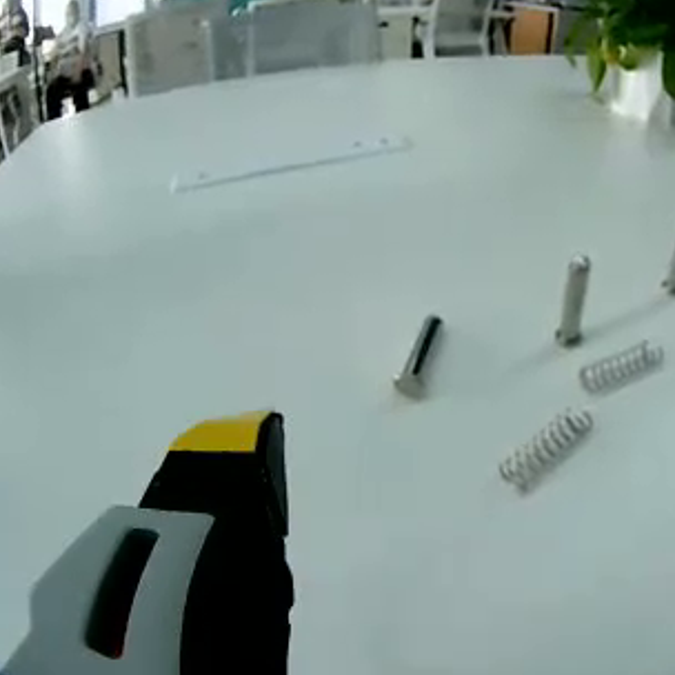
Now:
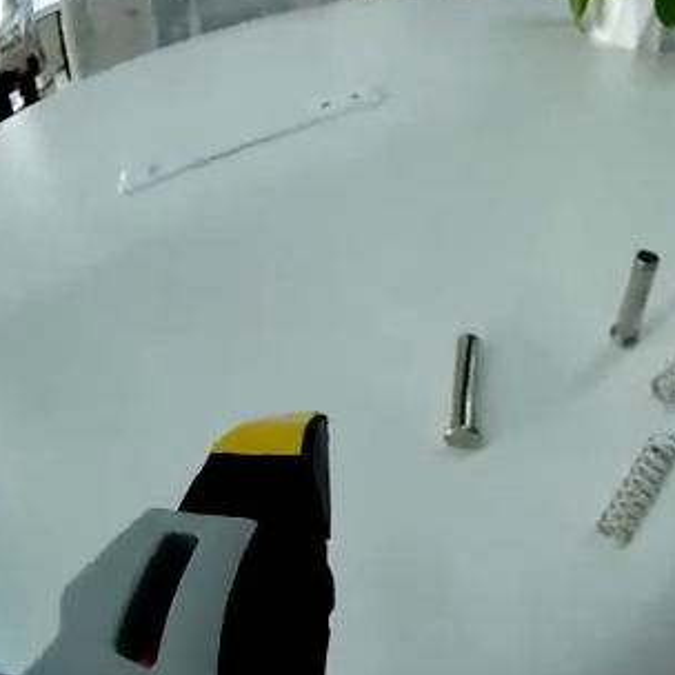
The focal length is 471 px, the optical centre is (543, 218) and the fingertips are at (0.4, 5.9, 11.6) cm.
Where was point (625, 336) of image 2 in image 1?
[567, 338]
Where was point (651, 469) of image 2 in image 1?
[560, 434]
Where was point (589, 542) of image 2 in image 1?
[492, 486]
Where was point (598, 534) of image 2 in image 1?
[500, 478]
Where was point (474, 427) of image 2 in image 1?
[421, 381]
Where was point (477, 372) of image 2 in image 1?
[434, 347]
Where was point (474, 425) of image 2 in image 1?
[422, 380]
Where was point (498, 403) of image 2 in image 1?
[445, 371]
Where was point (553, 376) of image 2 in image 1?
[497, 358]
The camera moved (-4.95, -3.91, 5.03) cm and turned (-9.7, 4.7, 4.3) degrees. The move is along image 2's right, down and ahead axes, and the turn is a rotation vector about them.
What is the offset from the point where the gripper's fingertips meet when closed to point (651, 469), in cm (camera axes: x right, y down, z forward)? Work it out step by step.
In image 1: (560, 434)
Lens distortion: too large to triangulate
Estimated depth ≈ 18.5 cm
Right of the camera ≈ 4.9 cm
Down from the camera ≈ 11.2 cm
Offset = (right, down, depth) - fingertips = (4.9, 11.2, 18.5) - (0.4, 5.9, 11.6) = (4.5, 5.3, 6.9) cm
Would the fingertips close on that exact spot? no
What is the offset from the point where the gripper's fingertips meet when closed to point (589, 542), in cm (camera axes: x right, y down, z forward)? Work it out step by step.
In image 1: (492, 486)
Lens distortion: too large to triangulate
Estimated depth ≈ 15.7 cm
Right of the camera ≈ 1.9 cm
Down from the camera ≈ 13.1 cm
Offset = (right, down, depth) - fingertips = (1.9, 13.1, 15.7) - (0.4, 5.9, 11.6) = (1.5, 7.2, 4.1) cm
Would the fingertips close on that exact spot? no
